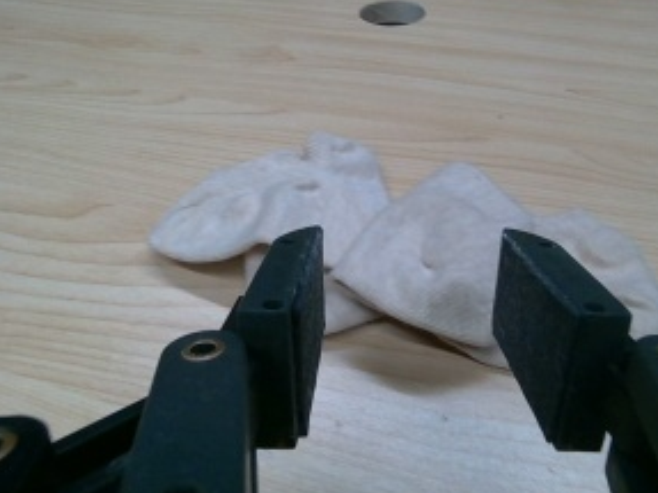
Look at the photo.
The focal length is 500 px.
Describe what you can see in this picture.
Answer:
Pale, crumpled socks lie on a light wood-grain surface with a round hole in it, seen between the two dark jaws of my gripper.
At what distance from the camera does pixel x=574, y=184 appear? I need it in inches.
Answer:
~8.8 in.
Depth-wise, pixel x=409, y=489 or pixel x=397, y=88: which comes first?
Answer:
Pixel x=409, y=489.
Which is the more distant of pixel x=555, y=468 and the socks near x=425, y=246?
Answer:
The socks near x=425, y=246.
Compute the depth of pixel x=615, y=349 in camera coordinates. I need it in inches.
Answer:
~2.8 in.
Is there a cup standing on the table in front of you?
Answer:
No, there is no cup in view.
